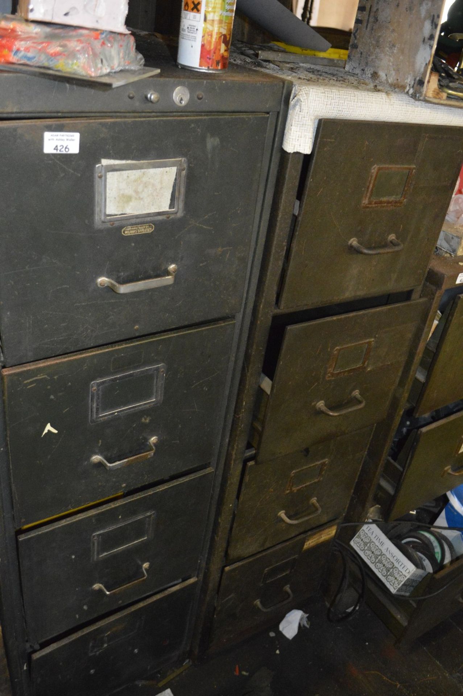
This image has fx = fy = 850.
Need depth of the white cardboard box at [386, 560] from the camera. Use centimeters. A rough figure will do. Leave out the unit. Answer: 202
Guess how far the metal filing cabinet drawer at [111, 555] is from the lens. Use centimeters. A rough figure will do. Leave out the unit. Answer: 157
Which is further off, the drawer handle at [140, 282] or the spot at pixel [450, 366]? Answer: spot at pixel [450, 366]
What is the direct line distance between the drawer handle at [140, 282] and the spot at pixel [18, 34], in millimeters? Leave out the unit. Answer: 385
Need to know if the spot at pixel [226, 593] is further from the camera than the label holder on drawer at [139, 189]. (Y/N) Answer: Y.
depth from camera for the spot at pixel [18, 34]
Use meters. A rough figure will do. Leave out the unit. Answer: 1.13
